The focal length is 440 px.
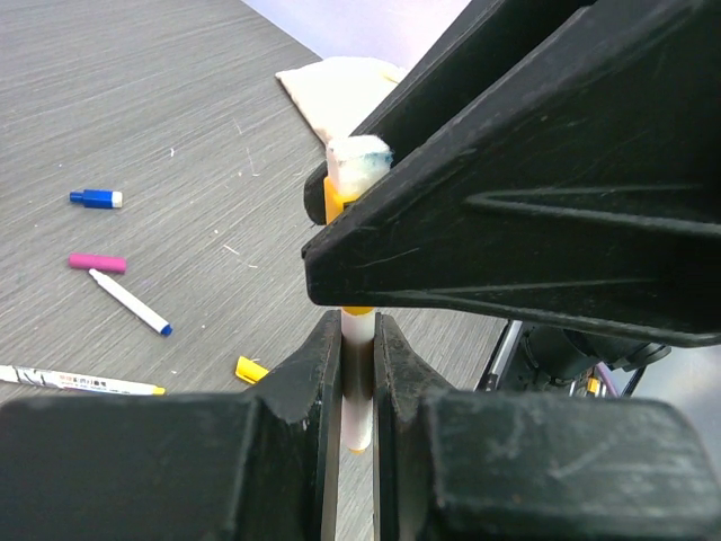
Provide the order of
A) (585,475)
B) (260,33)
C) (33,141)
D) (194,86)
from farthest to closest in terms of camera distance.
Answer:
(260,33), (194,86), (33,141), (585,475)

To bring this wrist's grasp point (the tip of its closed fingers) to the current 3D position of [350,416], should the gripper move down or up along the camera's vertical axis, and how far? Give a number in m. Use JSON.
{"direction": "down", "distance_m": 0.027}

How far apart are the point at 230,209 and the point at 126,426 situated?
43.6 centimetres

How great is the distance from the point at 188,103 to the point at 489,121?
530 mm

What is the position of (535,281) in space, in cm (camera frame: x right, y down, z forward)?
(3.5, 0.2, 8.9)

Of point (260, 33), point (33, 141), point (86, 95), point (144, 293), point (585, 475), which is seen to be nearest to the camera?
point (585, 475)

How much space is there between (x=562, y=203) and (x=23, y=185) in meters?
0.45

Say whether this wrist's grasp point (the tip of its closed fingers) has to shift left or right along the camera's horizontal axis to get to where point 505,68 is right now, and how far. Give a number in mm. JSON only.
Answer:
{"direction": "right", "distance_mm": 35}

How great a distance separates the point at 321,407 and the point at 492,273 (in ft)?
0.14

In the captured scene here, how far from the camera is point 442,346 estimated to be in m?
0.44

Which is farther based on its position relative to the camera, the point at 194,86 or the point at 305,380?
the point at 194,86

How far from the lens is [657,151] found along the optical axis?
0.07 m

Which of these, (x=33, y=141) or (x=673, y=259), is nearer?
(x=673, y=259)

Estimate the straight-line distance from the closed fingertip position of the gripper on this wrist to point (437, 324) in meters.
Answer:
0.32

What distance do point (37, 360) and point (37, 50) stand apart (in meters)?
0.37

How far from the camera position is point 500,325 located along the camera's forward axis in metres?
0.49

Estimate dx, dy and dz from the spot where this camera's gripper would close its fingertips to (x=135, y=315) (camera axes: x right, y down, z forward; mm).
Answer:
(-177, 17, 201)

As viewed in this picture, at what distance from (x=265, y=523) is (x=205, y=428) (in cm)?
1.8

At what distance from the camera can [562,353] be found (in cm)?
42.5

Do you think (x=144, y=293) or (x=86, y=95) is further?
(x=86, y=95)

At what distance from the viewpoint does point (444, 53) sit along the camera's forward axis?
9.7 centimetres

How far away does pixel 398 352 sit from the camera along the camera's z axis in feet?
0.35

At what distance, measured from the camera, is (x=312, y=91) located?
0.58 metres

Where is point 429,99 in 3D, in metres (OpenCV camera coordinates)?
(0.016, -0.040, 0.102)

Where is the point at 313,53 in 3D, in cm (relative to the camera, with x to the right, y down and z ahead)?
(-7.4, -34.3, 68.7)

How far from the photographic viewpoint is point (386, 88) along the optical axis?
60.3cm

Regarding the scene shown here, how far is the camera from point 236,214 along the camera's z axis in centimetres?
44.6
